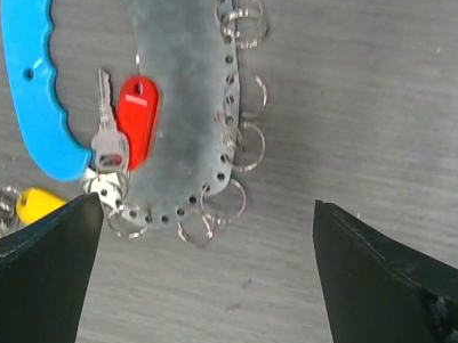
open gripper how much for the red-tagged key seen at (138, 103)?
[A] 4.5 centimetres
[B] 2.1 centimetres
B
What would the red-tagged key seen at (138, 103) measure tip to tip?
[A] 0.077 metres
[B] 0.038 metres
B
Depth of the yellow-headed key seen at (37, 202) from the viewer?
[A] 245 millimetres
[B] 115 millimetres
A
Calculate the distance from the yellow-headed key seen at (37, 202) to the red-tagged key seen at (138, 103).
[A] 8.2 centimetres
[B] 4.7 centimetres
A
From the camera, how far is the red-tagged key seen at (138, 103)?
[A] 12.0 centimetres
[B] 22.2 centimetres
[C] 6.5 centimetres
B
